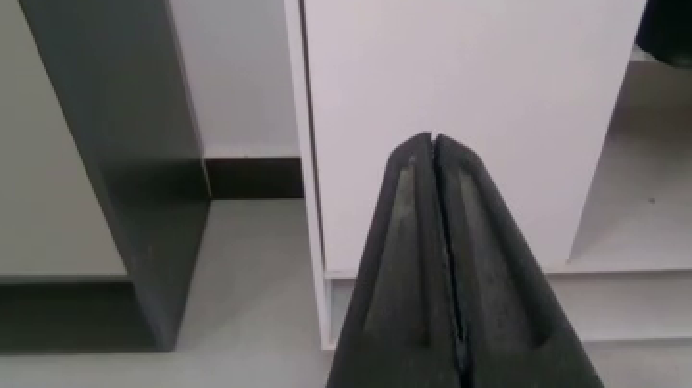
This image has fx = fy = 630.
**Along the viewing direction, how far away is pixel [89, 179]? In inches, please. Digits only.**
21

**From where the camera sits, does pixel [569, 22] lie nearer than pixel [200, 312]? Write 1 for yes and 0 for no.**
1

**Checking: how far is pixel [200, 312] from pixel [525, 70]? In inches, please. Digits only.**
20

